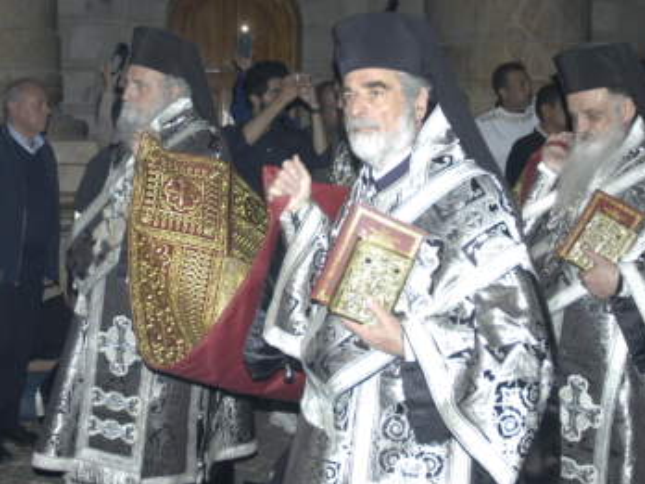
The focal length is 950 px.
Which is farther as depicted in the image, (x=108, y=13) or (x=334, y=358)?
(x=108, y=13)

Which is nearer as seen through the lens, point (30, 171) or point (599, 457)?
point (599, 457)

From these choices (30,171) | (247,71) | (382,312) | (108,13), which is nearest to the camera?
(382,312)

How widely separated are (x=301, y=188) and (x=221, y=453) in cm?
172

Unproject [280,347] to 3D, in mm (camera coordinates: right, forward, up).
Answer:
(-118, 2716, -301)

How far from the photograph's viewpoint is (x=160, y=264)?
340cm

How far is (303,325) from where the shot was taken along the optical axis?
2703 millimetres

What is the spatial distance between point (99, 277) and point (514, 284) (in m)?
2.01

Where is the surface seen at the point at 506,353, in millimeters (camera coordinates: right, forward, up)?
(442, 2269, -266)

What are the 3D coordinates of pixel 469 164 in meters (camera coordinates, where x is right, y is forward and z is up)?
(0.38, 2.44, 0.20)

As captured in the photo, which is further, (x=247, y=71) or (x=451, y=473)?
(x=247, y=71)

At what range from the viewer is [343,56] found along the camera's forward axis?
2512 millimetres

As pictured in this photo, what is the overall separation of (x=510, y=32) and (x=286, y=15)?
102 inches

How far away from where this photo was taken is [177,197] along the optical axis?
138 inches

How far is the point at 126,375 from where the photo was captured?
3779mm

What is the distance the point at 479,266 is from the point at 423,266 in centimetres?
15

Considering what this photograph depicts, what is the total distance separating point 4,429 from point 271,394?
3.02 metres

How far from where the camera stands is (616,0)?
9.71 m

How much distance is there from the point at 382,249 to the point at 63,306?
4.32 m

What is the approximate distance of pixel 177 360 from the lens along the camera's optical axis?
3.15 m

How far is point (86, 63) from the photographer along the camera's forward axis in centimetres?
901

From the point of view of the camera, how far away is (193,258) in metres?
3.44

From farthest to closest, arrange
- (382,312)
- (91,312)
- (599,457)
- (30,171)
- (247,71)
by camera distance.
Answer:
1. (247,71)
2. (30,171)
3. (91,312)
4. (599,457)
5. (382,312)
